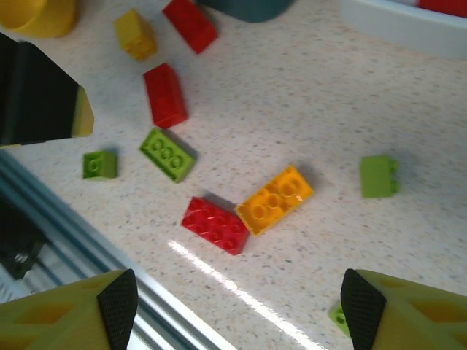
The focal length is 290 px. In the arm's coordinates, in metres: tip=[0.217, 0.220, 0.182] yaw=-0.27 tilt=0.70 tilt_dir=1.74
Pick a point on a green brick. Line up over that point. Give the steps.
Green brick: pixel (157, 147)
Going straight down, the gripper lands at: (305, 246)
Offset right in the image ≈ -0.154 m
Offset up in the image ≈ 0.105 m
Image right, in the arm's axes = (cos(yaw), sin(yaw)) = (cos(-0.27), sin(-0.27)) = (0.964, -0.267)
Image up, in the arm's axes = (-sin(yaw), cos(yaw)) = (0.267, 0.964)
Move = offset right × image right + offset up × image up = -0.154 × (0.964, -0.267) + 0.105 × (0.267, 0.964) = (-0.120, 0.142) m
Target = tip + move = (0.217, 0.220) + (-0.120, 0.142) = (0.097, 0.362) m
Length of the move = √((-0.120)² + 0.142²) = 0.186 m
Lined up before the move (within 0.02 m)? 0.186 ≥ 0.02, so no
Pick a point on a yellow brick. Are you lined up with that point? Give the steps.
Yellow brick: pixel (135, 34)
Going straight down, the gripper lands at: (305, 246)
Offset right in the image ≈ -0.170 m
Offset up in the image ≈ 0.230 m
Image right, in the arm's axes = (cos(yaw), sin(yaw)) = (cos(-0.27), sin(-0.27)) = (0.964, -0.267)
Image up, in the arm's axes = (-sin(yaw), cos(yaw)) = (0.267, 0.964)
Move = offset right × image right + offset up × image up = -0.170 × (0.964, -0.267) + 0.230 × (0.267, 0.964) = (-0.102, 0.267) m
Target = tip + move = (0.217, 0.220) + (-0.102, 0.267) = (0.115, 0.487) m
Length of the move = √((-0.102)² + 0.267²) = 0.286 m
Lined up (within 0.02 m)? 0.286 ≥ 0.02, so no
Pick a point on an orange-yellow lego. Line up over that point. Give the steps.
Orange-yellow lego: pixel (287, 189)
Going straight down, the gripper lands at: (305, 246)
Offset right in the image ≈ -0.010 m
Offset up in the image ≈ 0.049 m
Image right, in the arm's axes = (cos(yaw), sin(yaw)) = (cos(-0.27), sin(-0.27)) = (0.964, -0.267)
Image up, in the arm's axes = (-sin(yaw), cos(yaw)) = (0.267, 0.964)
Move = offset right × image right + offset up × image up = -0.010 × (0.964, -0.267) + 0.049 × (0.267, 0.964) = (0.003, 0.050) m
Target = tip + move = (0.217, 0.220) + (0.003, 0.050) = (0.220, 0.270) m
Length of the move = √(0.003² + 0.050²) = 0.050 m
Lined up before the move (within 0.02 m)? 0.050 ≥ 0.02, so no
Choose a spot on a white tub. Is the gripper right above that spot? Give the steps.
White tub: pixel (433, 33)
Going straight down, the gripper lands at: (305, 246)
Offset right in the image ≈ 0.101 m
Offset up in the image ≈ 0.148 m
Image right, in the arm's axes = (cos(yaw), sin(yaw)) = (cos(-0.27), sin(-0.27)) = (0.964, -0.267)
Image up, in the arm's axes = (-sin(yaw), cos(yaw)) = (0.267, 0.964)
Move = offset right × image right + offset up × image up = 0.101 × (0.964, -0.267) + 0.148 × (0.267, 0.964) = (0.137, 0.116) m
Target = tip + move = (0.217, 0.220) + (0.137, 0.116) = (0.354, 0.336) m
Length of the move = √(0.137² + 0.116²) = 0.180 m
Lined up (within 0.02 m)? 0.180 ≥ 0.02, so no
